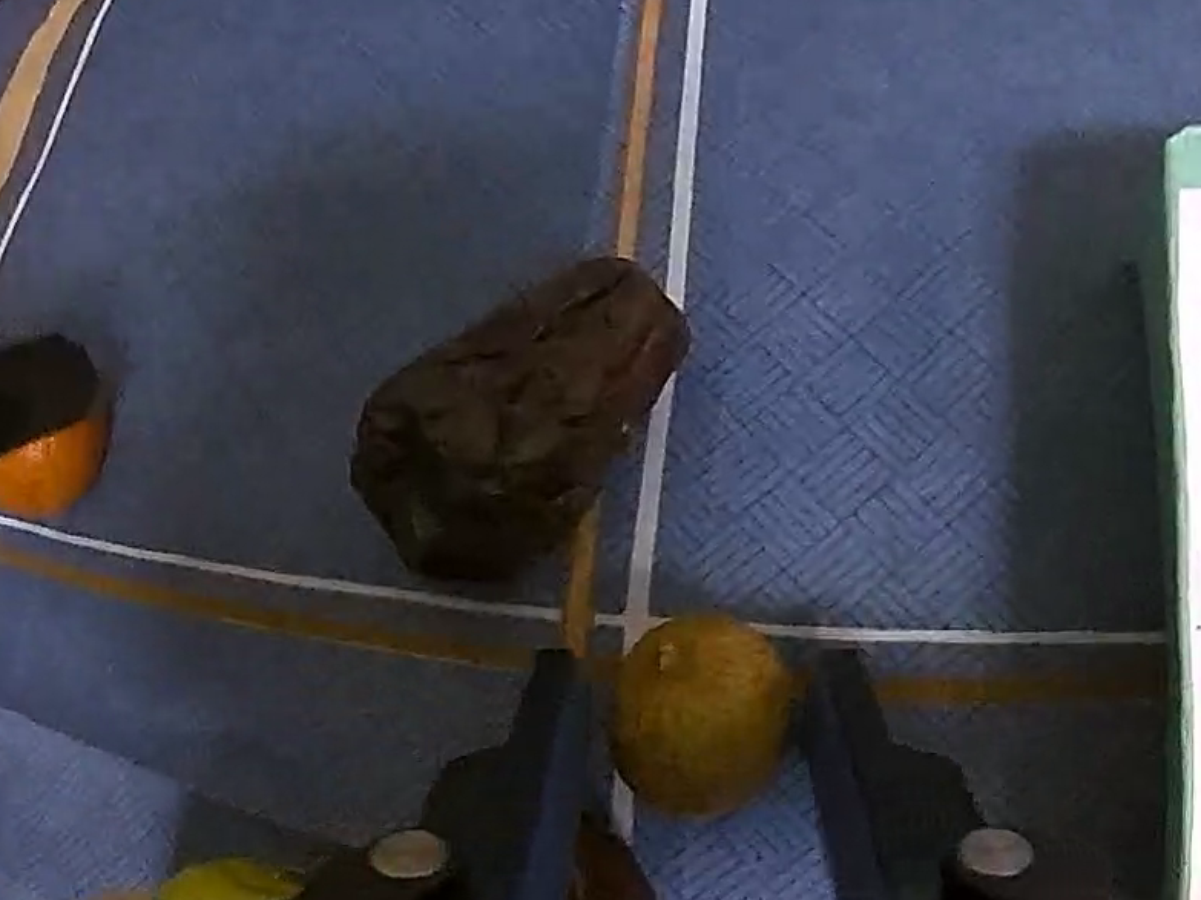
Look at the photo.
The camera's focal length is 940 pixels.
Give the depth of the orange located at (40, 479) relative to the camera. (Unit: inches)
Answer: 6.3 in.
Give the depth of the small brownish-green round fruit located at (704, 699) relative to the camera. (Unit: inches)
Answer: 4.4 in.
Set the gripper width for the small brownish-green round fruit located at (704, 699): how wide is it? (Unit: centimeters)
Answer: 2.2 cm.
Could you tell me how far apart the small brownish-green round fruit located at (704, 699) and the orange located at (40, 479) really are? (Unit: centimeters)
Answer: 14.6 cm.
